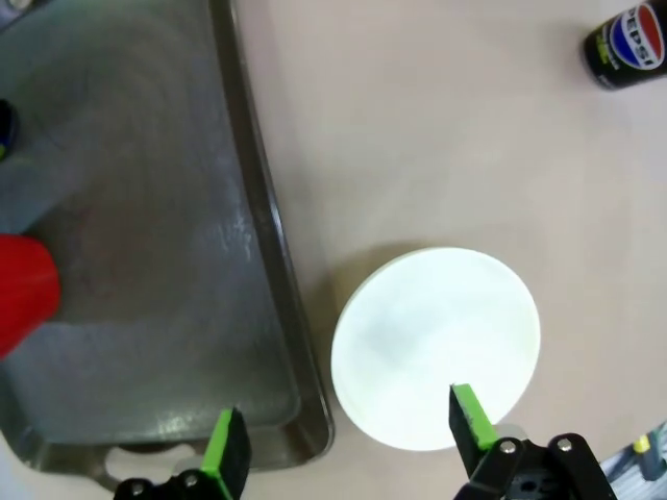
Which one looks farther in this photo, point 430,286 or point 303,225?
point 303,225

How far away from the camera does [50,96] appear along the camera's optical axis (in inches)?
7.50

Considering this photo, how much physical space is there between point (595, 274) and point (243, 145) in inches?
9.97

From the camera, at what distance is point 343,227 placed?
8.49 inches

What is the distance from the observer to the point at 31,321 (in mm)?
176

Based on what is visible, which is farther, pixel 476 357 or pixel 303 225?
pixel 303 225

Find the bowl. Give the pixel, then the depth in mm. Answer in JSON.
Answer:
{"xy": [437, 347], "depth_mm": 184}

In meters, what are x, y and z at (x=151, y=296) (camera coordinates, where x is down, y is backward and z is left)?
(0.025, -0.214, 0.112)

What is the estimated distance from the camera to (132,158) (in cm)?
20.1

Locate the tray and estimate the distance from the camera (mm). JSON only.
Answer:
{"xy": [157, 208], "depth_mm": 207}

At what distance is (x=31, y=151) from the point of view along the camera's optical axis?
19.5cm

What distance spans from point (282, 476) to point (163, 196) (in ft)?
0.68

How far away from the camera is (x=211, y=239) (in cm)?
21.1

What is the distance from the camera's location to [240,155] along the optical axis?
0.667 feet

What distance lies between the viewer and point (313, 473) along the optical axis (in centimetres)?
24.0

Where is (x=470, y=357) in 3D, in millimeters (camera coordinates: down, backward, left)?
(54, -186, -72)

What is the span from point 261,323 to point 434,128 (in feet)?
0.51

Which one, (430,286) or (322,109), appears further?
(322,109)

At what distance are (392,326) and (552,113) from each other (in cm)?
17.7
